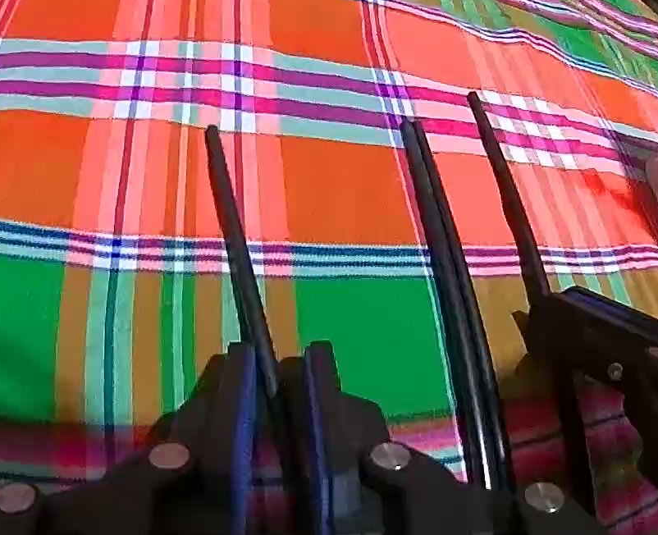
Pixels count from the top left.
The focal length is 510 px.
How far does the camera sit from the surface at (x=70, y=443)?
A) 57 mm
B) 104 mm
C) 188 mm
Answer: B) 104 mm
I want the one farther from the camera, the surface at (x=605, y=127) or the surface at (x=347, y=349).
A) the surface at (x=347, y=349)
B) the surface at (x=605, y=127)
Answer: B) the surface at (x=605, y=127)
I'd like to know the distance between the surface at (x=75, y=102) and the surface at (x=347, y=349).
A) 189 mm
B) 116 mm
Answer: B) 116 mm
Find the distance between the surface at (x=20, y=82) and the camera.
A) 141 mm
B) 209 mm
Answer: A) 141 mm
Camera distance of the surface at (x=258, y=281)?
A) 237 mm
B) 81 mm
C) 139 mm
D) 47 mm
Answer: C) 139 mm
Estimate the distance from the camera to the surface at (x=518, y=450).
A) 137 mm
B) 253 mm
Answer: A) 137 mm
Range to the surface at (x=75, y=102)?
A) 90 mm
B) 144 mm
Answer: B) 144 mm
